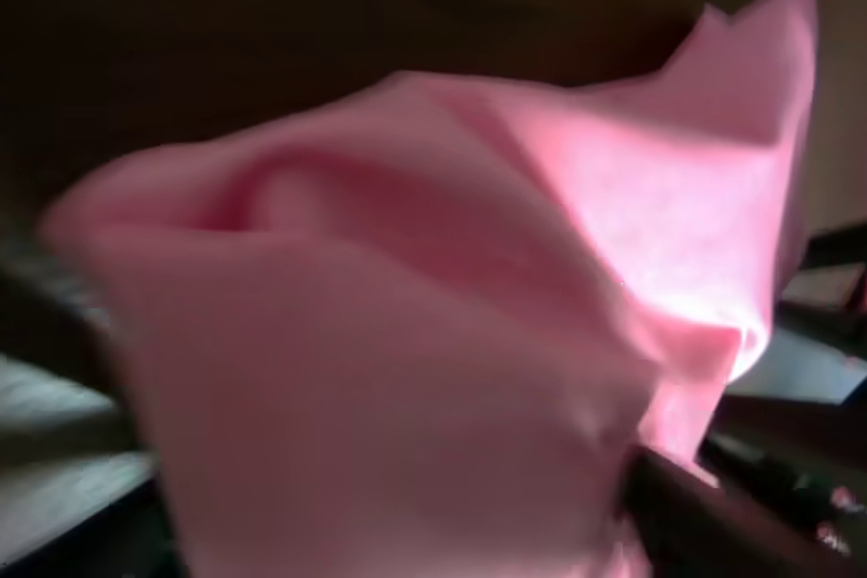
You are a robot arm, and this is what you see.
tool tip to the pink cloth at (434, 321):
0.03 meters
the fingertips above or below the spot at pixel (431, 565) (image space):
above
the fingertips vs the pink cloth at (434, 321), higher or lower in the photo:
lower
